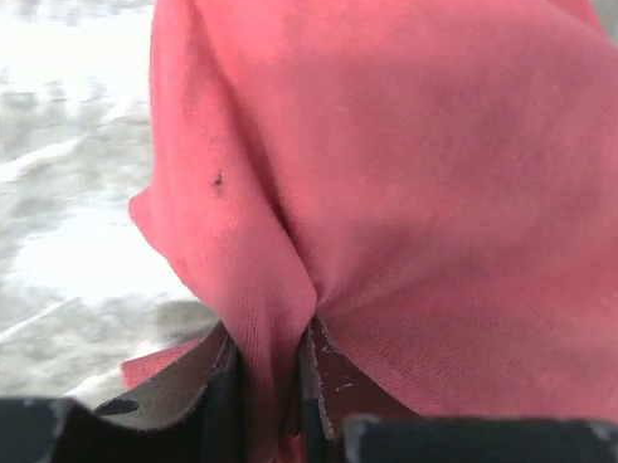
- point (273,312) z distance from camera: 120 mm
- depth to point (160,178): 137 mm
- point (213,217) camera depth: 117 mm
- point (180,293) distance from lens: 155 mm
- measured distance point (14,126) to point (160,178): 46 mm
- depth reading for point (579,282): 127 mm
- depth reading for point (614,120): 125 mm
